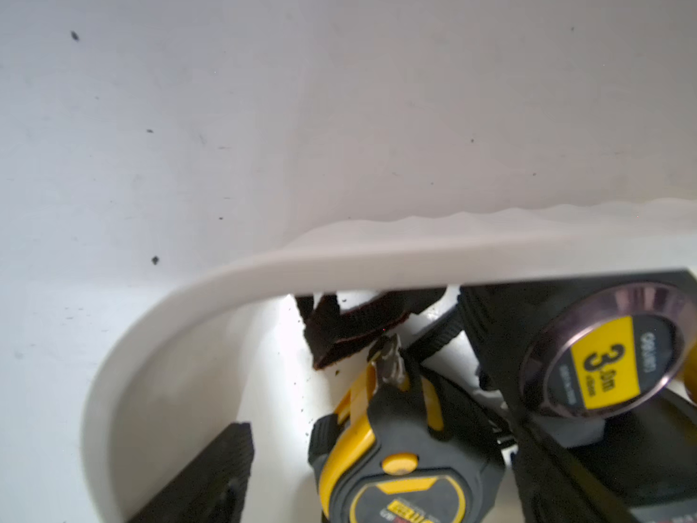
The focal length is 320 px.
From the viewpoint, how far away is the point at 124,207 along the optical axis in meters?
0.12

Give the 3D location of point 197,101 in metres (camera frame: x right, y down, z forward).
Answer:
(-0.047, -0.047, 0.106)

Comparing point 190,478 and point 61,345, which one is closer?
point 190,478

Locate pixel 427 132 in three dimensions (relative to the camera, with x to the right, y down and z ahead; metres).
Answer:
(0.026, -0.039, 0.099)

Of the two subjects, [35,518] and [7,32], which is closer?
[7,32]

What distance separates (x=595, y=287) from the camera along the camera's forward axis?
6.7 centimetres

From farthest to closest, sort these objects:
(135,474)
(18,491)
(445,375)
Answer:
(18,491)
(445,375)
(135,474)

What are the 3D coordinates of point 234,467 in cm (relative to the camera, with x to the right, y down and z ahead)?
(-2.9, 5.1, 9.0)

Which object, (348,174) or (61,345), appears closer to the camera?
(348,174)

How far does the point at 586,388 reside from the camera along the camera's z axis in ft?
0.26

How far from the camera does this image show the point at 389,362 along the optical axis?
10.8 cm

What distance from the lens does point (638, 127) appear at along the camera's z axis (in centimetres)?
9.0

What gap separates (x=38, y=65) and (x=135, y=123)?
0.03m

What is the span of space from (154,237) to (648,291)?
150mm

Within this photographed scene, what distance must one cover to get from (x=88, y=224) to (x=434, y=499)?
149mm

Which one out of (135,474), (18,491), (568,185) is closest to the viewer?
(135,474)

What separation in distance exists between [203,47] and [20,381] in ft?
0.51

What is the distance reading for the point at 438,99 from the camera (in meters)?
0.10

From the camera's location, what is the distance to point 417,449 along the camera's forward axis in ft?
0.32

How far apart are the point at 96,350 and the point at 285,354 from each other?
0.08 m

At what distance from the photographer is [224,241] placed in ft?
0.40

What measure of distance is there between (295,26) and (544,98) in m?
0.08

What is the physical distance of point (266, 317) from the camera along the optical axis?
0.12m
